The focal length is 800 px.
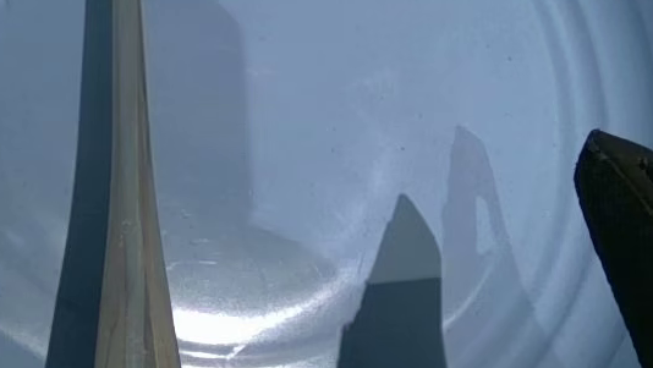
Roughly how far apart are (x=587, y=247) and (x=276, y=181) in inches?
2.55

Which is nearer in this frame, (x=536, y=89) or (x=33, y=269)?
(x=33, y=269)

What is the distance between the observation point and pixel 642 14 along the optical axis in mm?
186

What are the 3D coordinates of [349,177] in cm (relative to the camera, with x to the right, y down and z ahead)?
(0.4, -0.1, 16.1)

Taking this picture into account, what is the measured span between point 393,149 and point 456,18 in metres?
0.036

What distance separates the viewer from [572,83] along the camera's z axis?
18.3cm

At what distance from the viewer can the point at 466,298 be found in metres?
0.159

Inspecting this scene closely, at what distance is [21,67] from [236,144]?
0.043 metres

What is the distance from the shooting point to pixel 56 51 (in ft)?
0.482

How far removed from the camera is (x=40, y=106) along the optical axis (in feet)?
0.466

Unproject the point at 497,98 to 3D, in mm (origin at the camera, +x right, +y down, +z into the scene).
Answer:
(35, -18, 177)

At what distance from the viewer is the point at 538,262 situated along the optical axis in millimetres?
166

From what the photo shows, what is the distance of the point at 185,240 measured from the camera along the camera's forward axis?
144 mm

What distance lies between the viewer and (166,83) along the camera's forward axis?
153 millimetres

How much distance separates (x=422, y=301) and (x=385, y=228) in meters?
0.016

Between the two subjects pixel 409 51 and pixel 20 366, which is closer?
pixel 20 366

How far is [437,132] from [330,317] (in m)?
0.047

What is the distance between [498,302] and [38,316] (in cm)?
8.8

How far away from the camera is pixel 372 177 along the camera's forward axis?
0.532 ft

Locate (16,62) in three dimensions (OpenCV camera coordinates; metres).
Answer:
(-0.058, -0.023, 0.143)

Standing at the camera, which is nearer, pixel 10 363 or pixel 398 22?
pixel 10 363
